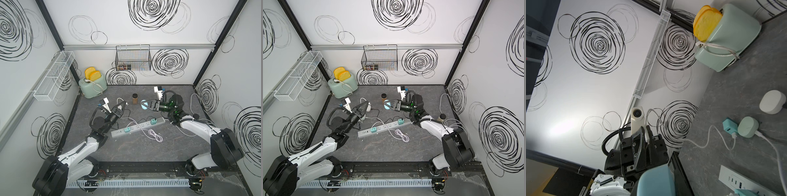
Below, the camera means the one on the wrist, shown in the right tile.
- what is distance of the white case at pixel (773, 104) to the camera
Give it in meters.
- 0.279 meters
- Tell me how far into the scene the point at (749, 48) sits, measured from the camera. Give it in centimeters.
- 47.9 centimeters
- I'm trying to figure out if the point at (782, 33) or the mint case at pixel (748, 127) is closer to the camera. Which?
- the mint case at pixel (748, 127)
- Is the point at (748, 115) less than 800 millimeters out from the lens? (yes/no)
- yes
